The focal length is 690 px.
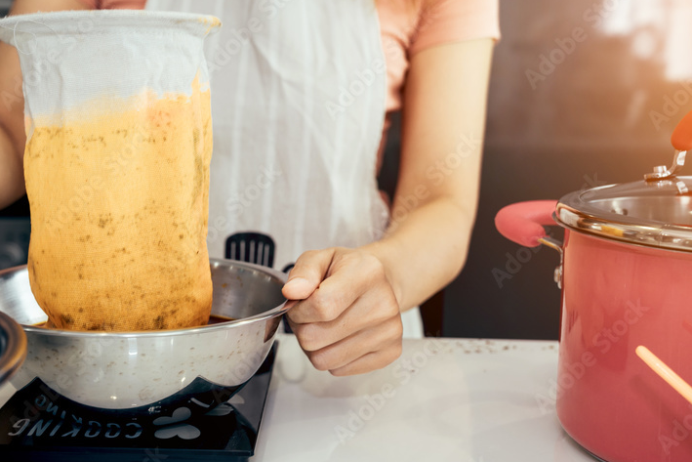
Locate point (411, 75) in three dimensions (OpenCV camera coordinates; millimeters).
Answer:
(96, -229, 1013)

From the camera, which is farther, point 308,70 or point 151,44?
point 308,70

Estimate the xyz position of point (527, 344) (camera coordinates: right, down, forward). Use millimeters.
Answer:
(190, 119, 735)

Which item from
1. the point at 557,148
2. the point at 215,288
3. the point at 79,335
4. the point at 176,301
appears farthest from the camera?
the point at 557,148

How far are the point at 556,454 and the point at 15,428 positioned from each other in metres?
0.39

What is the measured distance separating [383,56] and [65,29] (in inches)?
24.0

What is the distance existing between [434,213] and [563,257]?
376 millimetres

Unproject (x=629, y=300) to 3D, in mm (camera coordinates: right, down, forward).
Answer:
(180, 44, 448)

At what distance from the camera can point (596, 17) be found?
1379 millimetres

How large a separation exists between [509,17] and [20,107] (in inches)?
36.8

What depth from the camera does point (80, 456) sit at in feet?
1.52

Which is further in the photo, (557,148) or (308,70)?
(557,148)

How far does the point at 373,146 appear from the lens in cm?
101

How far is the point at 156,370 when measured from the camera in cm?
44

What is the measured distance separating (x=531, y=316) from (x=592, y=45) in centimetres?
57

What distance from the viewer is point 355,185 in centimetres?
101

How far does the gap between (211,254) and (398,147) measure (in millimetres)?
521

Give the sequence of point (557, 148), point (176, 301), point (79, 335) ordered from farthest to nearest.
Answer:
point (557, 148) → point (176, 301) → point (79, 335)

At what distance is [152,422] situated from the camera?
490 mm

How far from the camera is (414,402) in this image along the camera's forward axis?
1.94ft

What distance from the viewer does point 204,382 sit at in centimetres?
46

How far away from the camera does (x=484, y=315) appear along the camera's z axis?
4.91 feet
